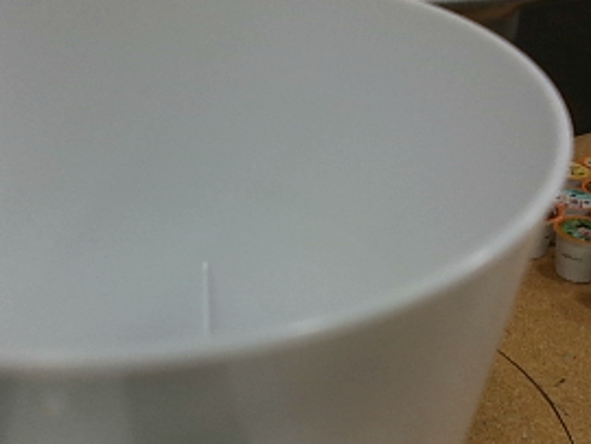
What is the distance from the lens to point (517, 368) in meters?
0.484

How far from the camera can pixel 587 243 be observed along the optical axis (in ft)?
1.866

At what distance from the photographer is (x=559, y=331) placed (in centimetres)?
52.4

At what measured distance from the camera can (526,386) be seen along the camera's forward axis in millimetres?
468

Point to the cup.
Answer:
[213, 182]

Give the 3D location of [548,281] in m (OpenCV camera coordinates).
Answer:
(0.219, 0.051, 0.586)

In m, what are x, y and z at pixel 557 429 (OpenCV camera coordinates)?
(0.167, 0.133, 0.433)

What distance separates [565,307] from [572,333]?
35 millimetres

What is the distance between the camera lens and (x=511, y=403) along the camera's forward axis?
45.2 cm

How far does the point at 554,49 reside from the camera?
0.814 meters

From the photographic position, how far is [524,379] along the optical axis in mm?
474

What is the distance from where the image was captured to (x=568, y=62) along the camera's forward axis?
0.837 meters

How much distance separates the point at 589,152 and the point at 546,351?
17.27 inches
